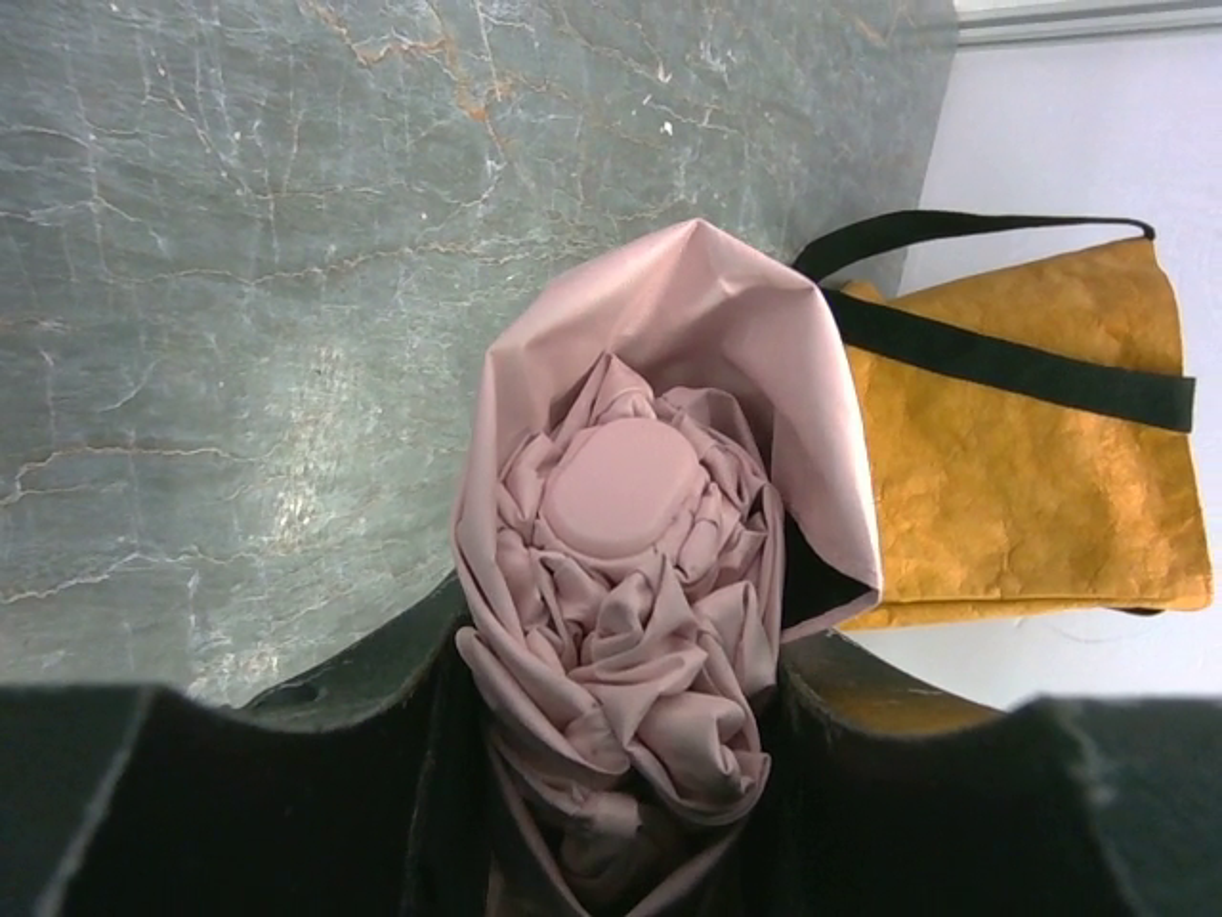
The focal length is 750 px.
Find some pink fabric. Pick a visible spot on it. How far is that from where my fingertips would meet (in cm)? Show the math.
Where the fingertips would meet: pixel (612, 559), depth ≈ 14.9 cm
Pink fabric: pixel (673, 377), depth ≈ 10.3 cm
Ahead = object depth − fingertip depth = 10.3 − 14.9 = -4.6 cm
Right of the fingertips ≈ 0.9 cm
Down from the fingertips ≈ -3.1 cm
Straight-line distance = √(ahead² + right² + down²) = √((-4.6)² + 0.9² + (-3.1)²) = 5.6 cm
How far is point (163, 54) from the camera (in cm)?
18.6
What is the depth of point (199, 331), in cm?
20.8
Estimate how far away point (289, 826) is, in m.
0.031
